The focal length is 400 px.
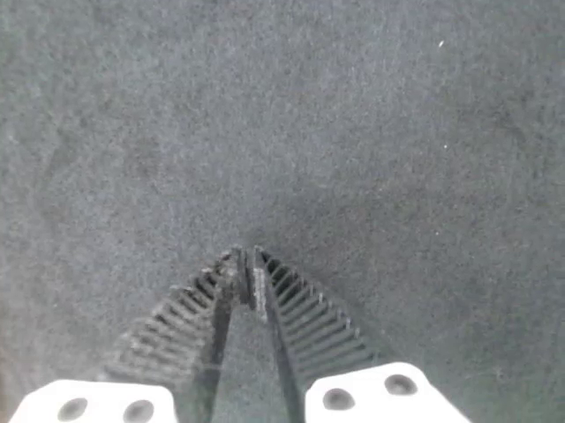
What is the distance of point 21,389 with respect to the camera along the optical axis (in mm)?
132

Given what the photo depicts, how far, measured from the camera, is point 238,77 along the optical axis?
0.123m

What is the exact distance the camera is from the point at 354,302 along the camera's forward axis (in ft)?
0.437

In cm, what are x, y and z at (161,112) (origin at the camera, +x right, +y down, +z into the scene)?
(-3.5, -2.8, 12.3)

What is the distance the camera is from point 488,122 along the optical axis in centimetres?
12.7

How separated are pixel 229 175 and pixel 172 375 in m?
0.064

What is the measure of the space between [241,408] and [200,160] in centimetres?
8.4

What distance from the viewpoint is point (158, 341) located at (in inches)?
3.50

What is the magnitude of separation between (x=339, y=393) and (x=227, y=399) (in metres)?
0.072

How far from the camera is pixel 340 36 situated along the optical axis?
0.122 metres

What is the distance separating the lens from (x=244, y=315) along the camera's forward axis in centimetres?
13.1

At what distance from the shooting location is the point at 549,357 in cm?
13.9

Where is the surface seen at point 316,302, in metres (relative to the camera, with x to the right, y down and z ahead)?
(0.010, 0.025, 0.102)

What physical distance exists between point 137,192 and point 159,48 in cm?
4.4

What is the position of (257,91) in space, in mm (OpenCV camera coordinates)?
(-6, -35, 124)

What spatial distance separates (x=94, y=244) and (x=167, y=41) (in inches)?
2.63

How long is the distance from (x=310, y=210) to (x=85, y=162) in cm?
7.2

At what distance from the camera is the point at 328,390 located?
7.5cm
